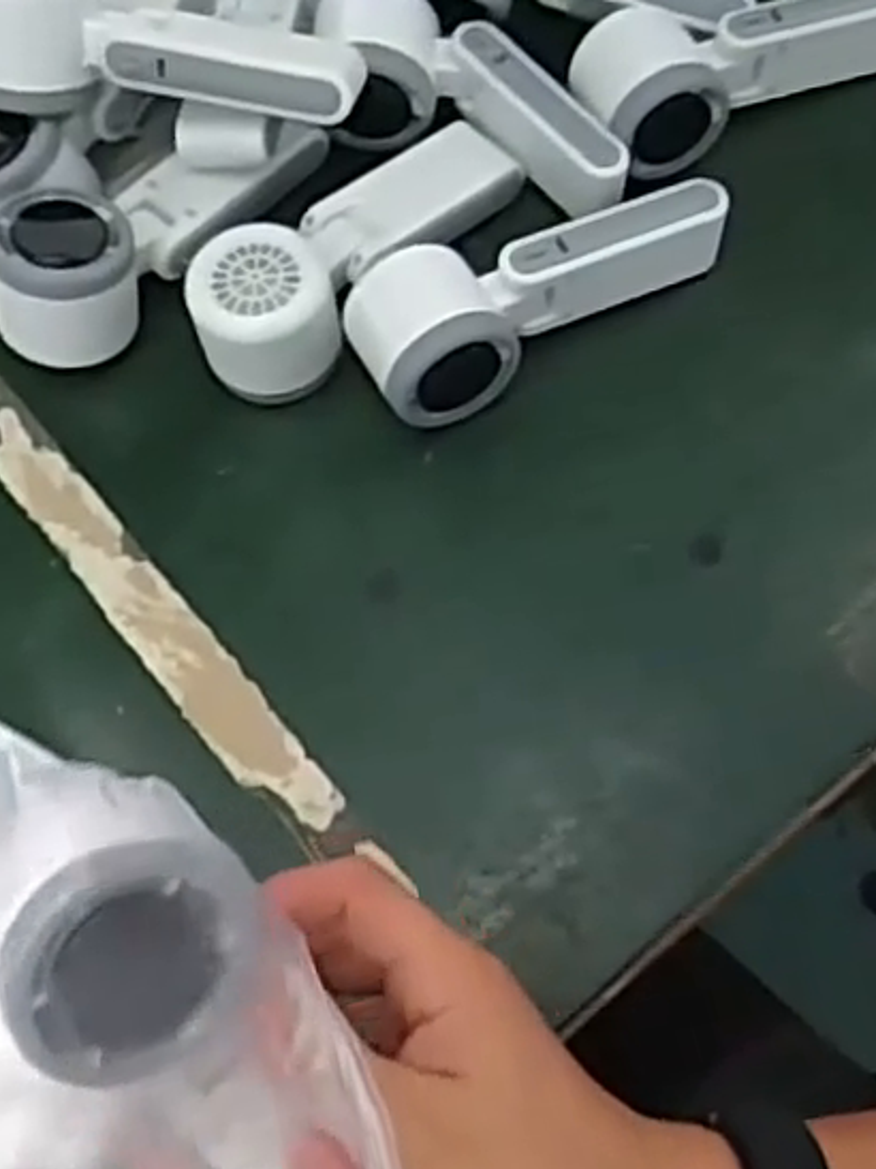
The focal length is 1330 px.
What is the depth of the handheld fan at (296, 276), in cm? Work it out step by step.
Endpoints: (210, 368), (465, 122)
Actual size ≈ 15.2 cm
Size in the image = √((465 − 210)² + (368 − 122)²) = 354 px
Depth = focal length × actual size ÷ size in the image = 1330 × 15.2 ÷ 354 = 57.1 cm
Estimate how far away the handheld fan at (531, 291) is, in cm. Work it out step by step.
Endpoints: (380, 391), (721, 184)
Actual size ≈ 17.0 cm
Size in the image = √((721 − 380)² + (391 − 184)²) = 399 px
Depth = focal length × actual size ÷ size in the image = 1330 × 17.0 ÷ 399 = 56.7 cm
